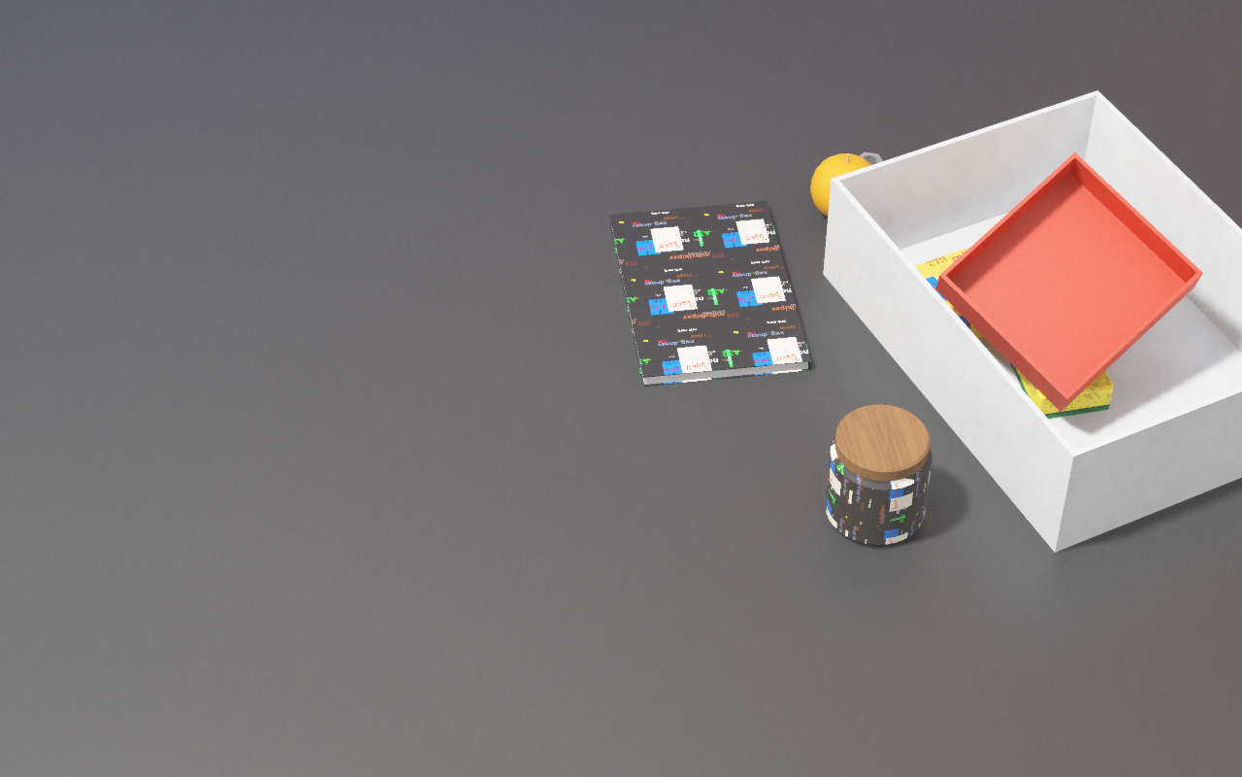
est. distance the book at (707, 294) to the jar at (878, 475) (m): 0.3
the tray at (1067, 281) z distance from camera (m): 2.2
viewer distance to point (389, 50) (m): 2.6
the book at (707, 294) camera range (m): 2.3
depth of the jar at (878, 475) (m): 2.0
est. distance the tray at (1067, 281) to point (604, 664) (m): 0.6
